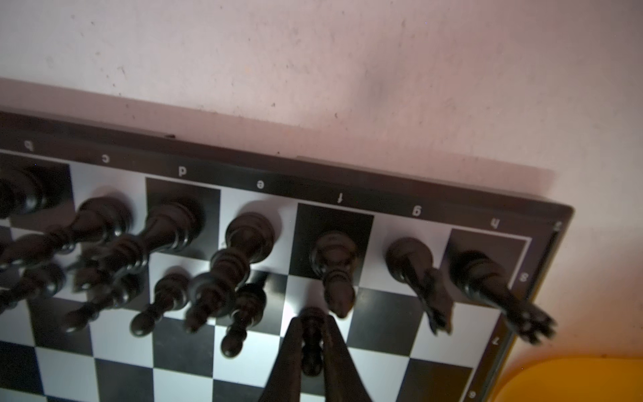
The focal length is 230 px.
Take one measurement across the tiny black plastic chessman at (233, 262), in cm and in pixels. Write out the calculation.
Actual span ≈ 4.5 cm
Opposite edges: (186, 331), (264, 217)
Apparent span = sqrt((264 - 186)^2 + (331 - 217)^2) = 138 px
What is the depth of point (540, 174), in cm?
10.0
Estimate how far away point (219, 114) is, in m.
0.101
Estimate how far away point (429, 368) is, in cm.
11.0
